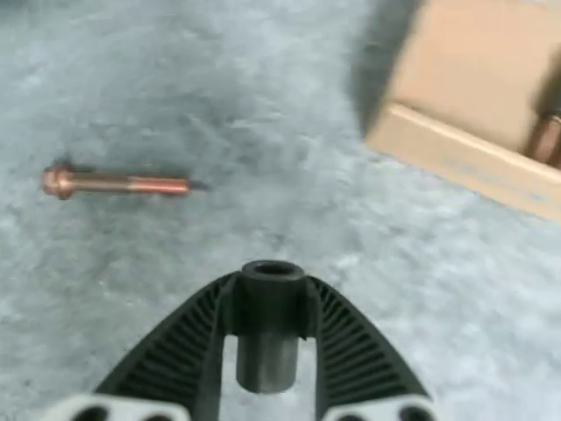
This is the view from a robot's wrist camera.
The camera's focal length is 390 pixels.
<question>Please estimate how far the bolt at (114, 182) lies from pixel (514, 109).</question>
<answer>233mm.</answer>
<question>Please estimate how far the box at (473, 79) lies from the dark sleeve at (263, 351).</question>
<answer>208mm.</answer>
<question>Please estimate how far pixel (159, 341) lies from pixel (430, 135).</question>
<answer>149mm.</answer>
<question>Please estimate how far pixel (268, 61) lies from pixel (388, 393).</question>
<answer>202mm.</answer>
<question>Please estimate how far pixel (181, 233) lies from pixel (218, 324).</question>
<answer>121mm.</answer>
